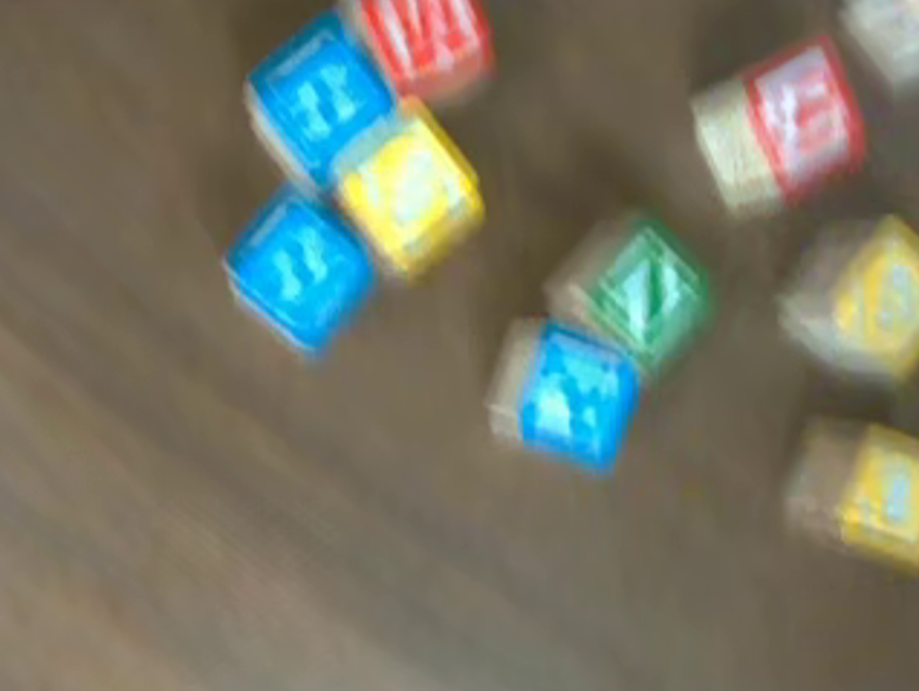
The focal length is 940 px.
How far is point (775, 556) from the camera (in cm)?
32.1
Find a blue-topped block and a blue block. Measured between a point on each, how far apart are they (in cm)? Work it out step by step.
Blue-topped block: pixel (322, 96), depth ≈ 25.5 cm
Blue block: pixel (579, 400), depth ≈ 27.5 cm
Offset across the image ≈ 11.0 cm
Depth offset = 27.5 − 25.5 = 2.0 cm
Total distance = √(offset across the image² + depth offset²) = √(11.0² + 2.0²) = 11.2 cm
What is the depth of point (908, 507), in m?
0.291
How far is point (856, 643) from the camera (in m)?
0.329
